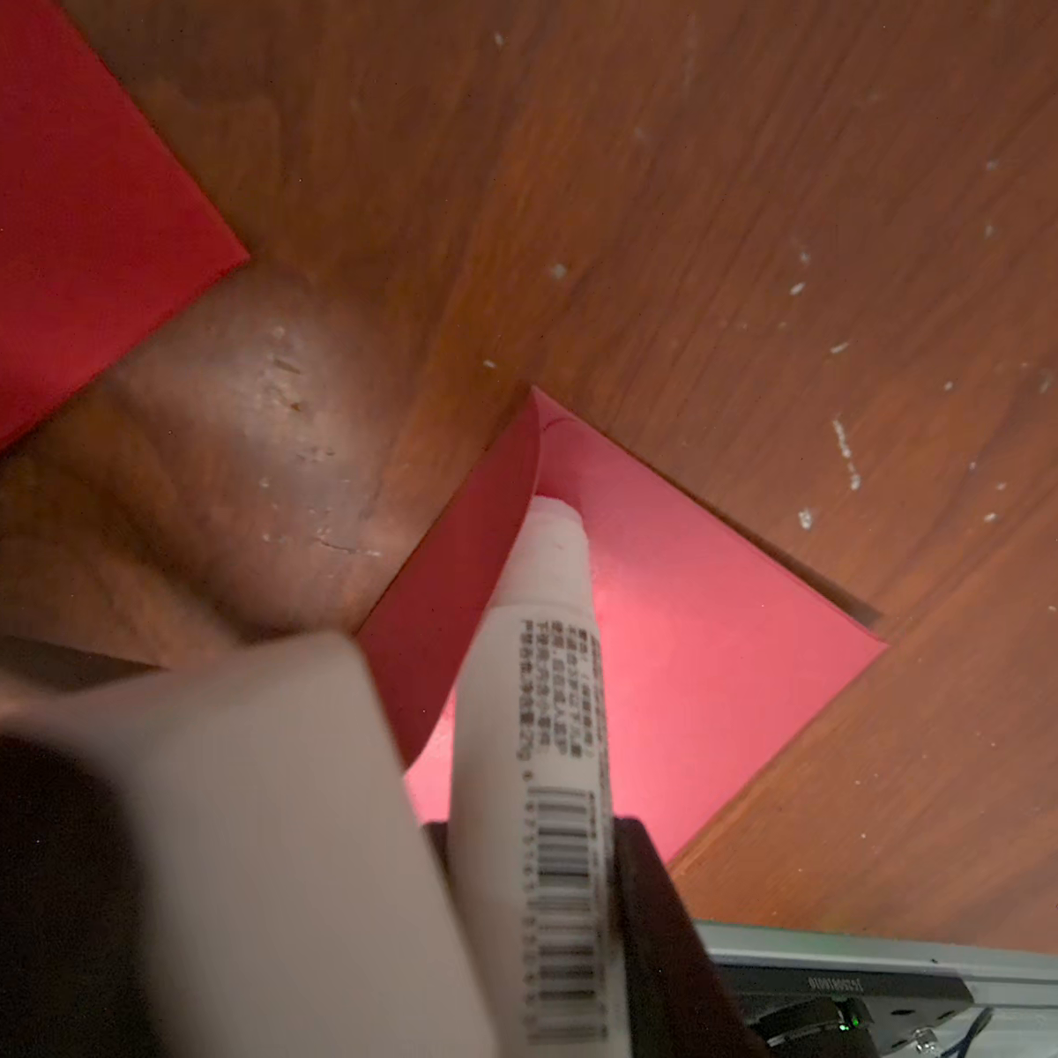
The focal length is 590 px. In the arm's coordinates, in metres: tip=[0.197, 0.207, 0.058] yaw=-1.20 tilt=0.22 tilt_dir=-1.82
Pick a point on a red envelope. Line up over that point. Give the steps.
Red envelope: at (729, 651)
Going straight down, the gripper lands at: (505, 634)
Gap right in the picture ≈ 0.058 m
Gap up in the picture ≈ -0.015 m
Picture right, in the arm's axes = (cos(yaw), sin(yaw)) = (cos(-1.20), sin(-1.20)) = (0.362, -0.932)
Picture up, in the arm's axes = (-sin(yaw), cos(yaw)) = (0.932, 0.362)
Move = gap right · picture right + gap up · picture up = 0.058 · (0.362, -0.932) + (-0.015) · (0.932, 0.362) = (0.007, -0.059) m
Target = tip + move = (0.197, 0.207) + (0.007, -0.059) = (0.204, 0.148) m
Length of the move = √(0.007² + (-0.059)²) = 0.059 m
Lined up before the move (within 0.02 m)? 0.059 ≥ 0.02, so no
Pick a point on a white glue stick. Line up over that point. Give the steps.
White glue stick: at (529, 843)
Going straight down, the gripper lands at: (505, 634)
Gap right in the picture ≈ -0.004 m
Gap up in the picture ≈ 0.021 m (measured parallel to the ground, though from here the point appears below the landing spot)
Picture right, in the arm's axes = (cos(yaw), sin(yaw)) = (cos(-1.20), sin(-1.20)) = (0.362, -0.932)
Picture up, in the arm's axes = (-sin(yaw), cos(yaw)) = (0.932, 0.362)
Move = gap right · picture right + gap up · picture up = -0.004 · (0.362, -0.932) + 0.021 · (0.932, 0.362) = (0.018, 0.011) m
Target = tip + move = (0.197, 0.207) + (0.018, 0.011) = (0.215, 0.218) m
Length of the move = √(0.018² + 0.011²) = 0.021 m
Lined up before the move (within 0.02 m)? 0.021 ≥ 0.02, so no
